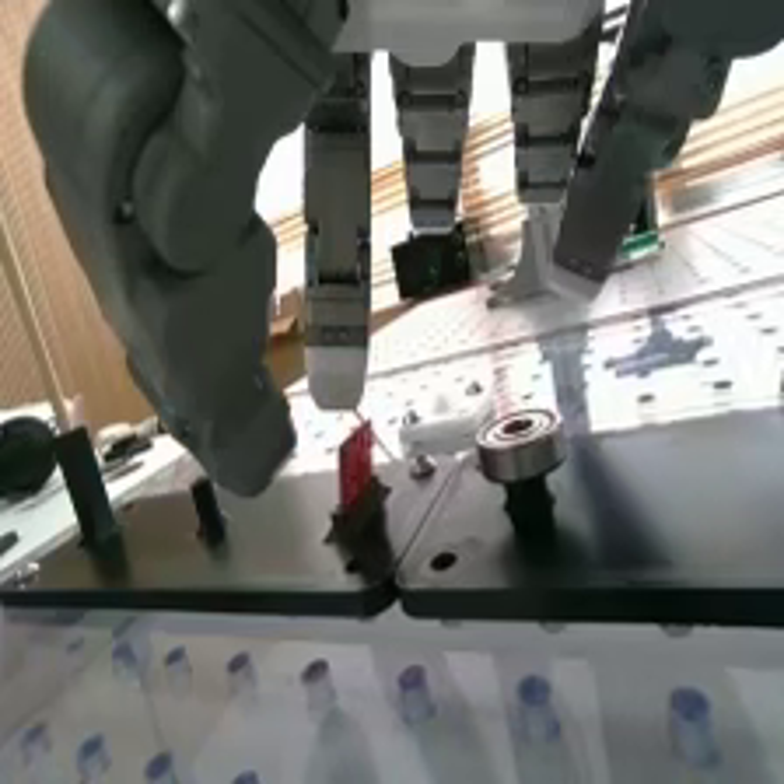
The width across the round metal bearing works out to 22 millimeters.
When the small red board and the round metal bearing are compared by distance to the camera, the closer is the round metal bearing.
